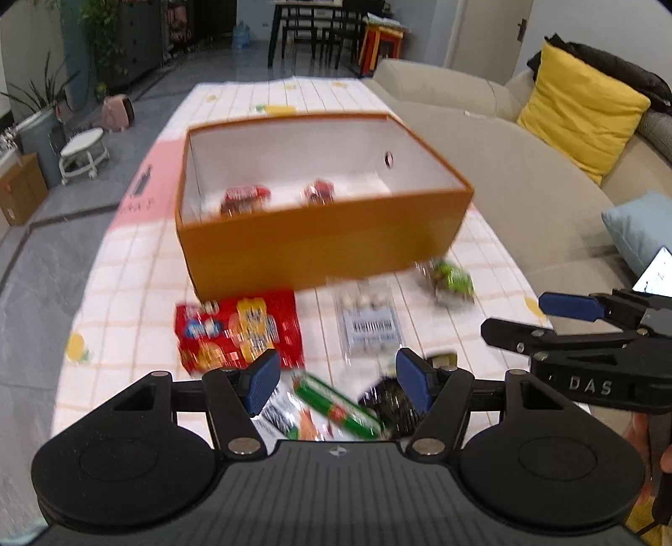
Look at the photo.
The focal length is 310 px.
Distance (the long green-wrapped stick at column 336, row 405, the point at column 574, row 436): 8.3 inches.
